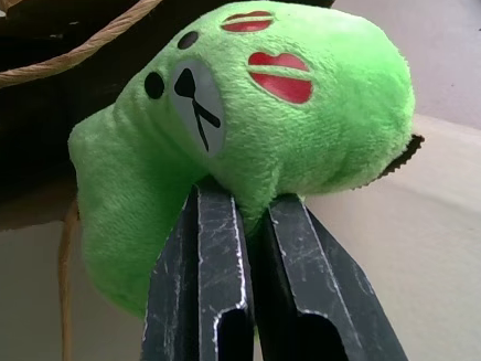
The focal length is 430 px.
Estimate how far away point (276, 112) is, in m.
0.080
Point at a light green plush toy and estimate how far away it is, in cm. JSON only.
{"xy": [276, 98], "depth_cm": 8.2}
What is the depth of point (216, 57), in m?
0.090
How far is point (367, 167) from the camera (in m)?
0.092
